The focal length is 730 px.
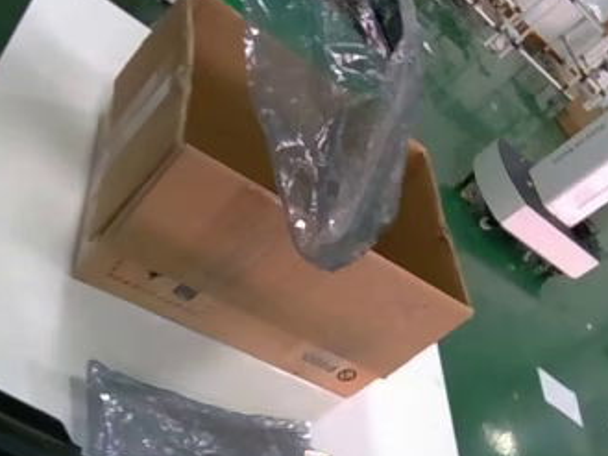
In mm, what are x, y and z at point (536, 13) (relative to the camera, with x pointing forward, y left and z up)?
(6585, -2023, 1851)

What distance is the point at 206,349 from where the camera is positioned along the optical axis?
2.092ft

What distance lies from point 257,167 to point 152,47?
190mm

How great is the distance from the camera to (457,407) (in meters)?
2.34

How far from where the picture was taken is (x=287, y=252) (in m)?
0.58

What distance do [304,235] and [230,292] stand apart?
0.25 meters

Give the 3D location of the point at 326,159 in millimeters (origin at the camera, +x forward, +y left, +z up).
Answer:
(380, -11, 34)

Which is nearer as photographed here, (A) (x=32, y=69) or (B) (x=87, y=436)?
(B) (x=87, y=436)

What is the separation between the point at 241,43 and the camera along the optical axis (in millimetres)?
719

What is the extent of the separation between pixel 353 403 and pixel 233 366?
0.15m

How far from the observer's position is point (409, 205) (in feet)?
2.59

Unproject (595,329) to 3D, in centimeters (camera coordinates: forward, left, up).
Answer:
(376.7, -151.5, -53.1)

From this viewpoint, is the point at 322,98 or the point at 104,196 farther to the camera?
the point at 104,196

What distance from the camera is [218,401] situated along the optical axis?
0.61 meters

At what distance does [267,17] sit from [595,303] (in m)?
4.00

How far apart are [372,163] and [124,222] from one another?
0.803ft

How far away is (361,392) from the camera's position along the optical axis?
750mm

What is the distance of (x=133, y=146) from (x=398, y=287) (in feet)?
0.80

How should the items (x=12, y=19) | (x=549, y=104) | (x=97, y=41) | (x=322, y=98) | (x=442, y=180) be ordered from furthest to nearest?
(x=549, y=104)
(x=442, y=180)
(x=12, y=19)
(x=97, y=41)
(x=322, y=98)

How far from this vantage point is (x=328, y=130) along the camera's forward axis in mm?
387

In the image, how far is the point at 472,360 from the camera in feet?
8.57

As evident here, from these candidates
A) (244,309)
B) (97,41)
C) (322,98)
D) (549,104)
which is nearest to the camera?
(322,98)

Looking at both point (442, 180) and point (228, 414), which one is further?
point (442, 180)
